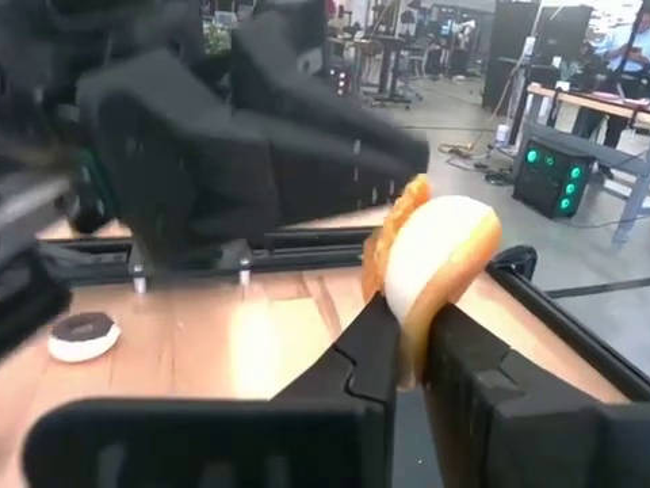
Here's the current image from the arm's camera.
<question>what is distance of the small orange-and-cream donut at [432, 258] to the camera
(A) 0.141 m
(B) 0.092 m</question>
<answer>B</answer>
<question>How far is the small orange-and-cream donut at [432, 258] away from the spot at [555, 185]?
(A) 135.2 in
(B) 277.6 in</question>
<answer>A</answer>
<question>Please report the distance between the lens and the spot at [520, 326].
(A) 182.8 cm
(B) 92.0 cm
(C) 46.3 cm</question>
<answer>C</answer>
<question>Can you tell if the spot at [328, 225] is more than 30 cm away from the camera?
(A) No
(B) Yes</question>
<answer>B</answer>
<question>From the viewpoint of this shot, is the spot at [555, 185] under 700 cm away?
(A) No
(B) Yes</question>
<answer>B</answer>
